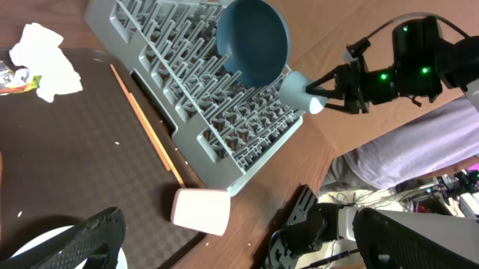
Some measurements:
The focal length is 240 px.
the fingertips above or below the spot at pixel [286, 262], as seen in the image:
Above.
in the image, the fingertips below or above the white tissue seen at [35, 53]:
Below.
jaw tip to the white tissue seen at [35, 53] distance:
44.8 centimetres.
